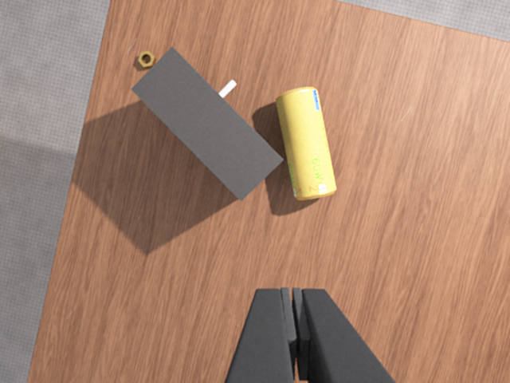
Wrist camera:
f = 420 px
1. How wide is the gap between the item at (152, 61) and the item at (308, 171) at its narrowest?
17 centimeters.
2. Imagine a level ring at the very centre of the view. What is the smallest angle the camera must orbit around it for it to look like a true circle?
4°.
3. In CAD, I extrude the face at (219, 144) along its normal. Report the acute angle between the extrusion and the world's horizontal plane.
90°.
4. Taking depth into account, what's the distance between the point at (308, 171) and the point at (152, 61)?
25 centimeters.
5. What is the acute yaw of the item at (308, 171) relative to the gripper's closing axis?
78°.
